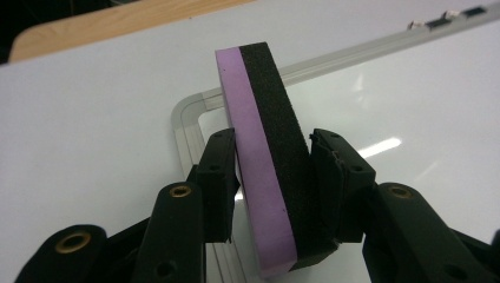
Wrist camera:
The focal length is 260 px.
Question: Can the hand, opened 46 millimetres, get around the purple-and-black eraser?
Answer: Yes

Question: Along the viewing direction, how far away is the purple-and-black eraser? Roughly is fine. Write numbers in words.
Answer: Eighty-seven millimetres

